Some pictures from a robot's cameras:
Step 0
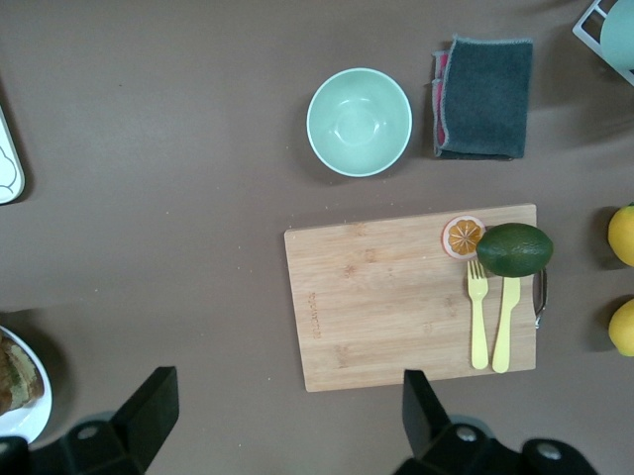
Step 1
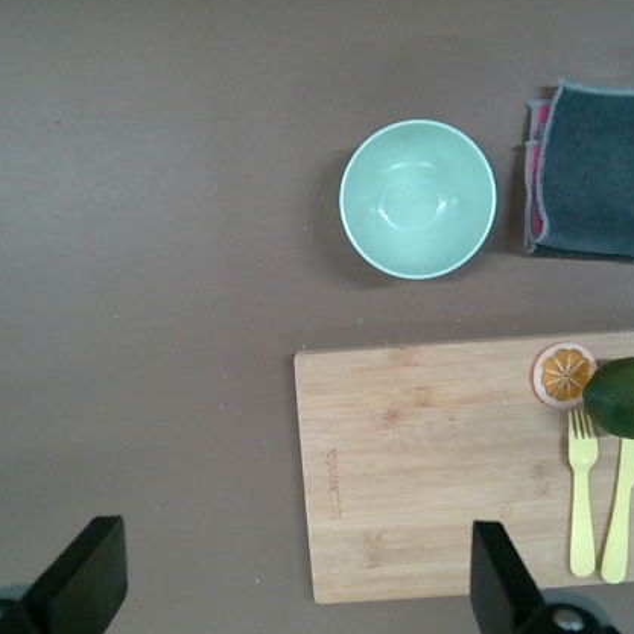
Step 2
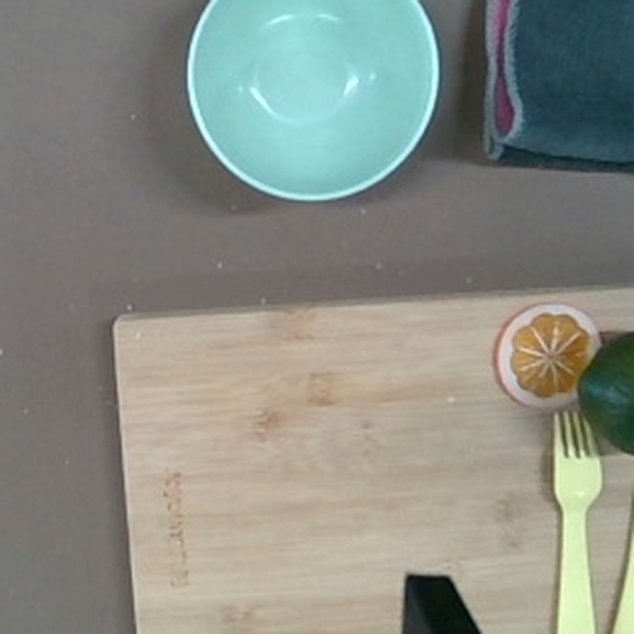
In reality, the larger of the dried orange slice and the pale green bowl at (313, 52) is the pale green bowl.
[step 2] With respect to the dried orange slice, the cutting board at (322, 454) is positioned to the left in the frame.
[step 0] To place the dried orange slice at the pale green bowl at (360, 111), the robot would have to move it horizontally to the left in the image.
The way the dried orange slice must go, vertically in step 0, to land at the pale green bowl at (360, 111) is up.
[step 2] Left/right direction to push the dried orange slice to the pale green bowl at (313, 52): left.
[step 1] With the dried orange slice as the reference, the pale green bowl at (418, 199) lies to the left in the picture.
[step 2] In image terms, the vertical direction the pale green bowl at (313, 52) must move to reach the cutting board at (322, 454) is down.
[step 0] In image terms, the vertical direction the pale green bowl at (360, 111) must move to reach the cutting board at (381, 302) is down.
